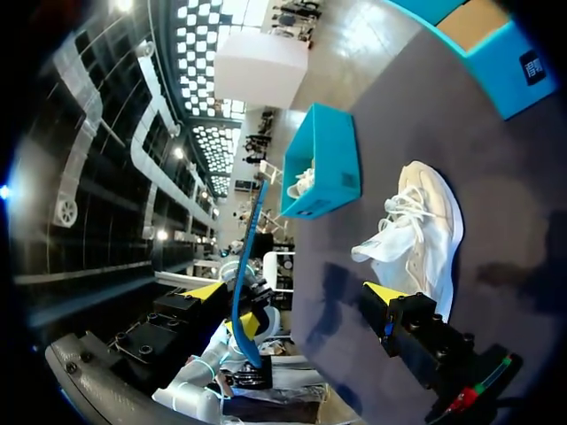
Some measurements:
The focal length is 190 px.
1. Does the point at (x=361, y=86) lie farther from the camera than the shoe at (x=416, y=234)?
Yep
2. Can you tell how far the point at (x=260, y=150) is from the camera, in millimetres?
Roughly 7108mm.
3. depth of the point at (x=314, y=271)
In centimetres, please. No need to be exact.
Depth: 73cm.
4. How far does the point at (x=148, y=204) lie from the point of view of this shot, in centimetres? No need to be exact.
514cm from the camera.
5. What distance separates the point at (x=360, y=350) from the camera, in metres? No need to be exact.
About 0.37m.
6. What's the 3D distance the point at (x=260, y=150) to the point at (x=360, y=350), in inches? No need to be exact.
297in or so.
